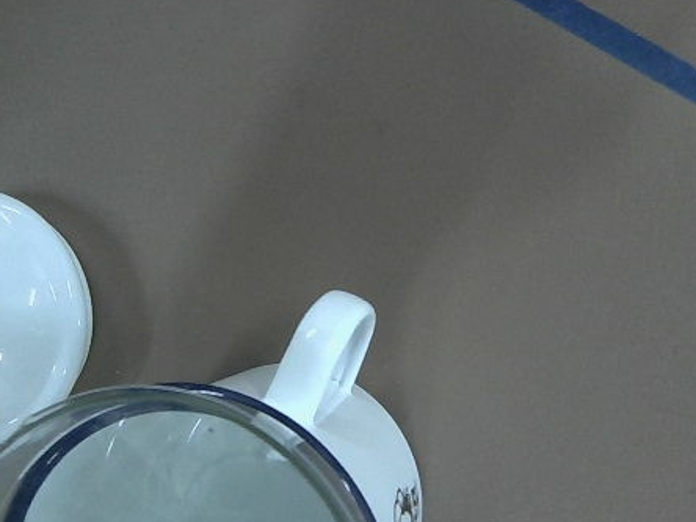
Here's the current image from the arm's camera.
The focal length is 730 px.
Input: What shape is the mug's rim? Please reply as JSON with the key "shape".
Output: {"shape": "round"}
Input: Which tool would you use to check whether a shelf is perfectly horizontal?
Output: A spirit level
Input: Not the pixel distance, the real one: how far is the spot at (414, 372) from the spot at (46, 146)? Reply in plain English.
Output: Roughly 17.9 centimeters in a straight line.
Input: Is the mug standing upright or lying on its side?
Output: The mug is standing upright.
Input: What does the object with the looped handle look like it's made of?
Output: It looks like glazed ceramic.
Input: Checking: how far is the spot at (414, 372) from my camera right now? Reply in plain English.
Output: The spot at (414, 372) sits about 26.7 centimeters away.
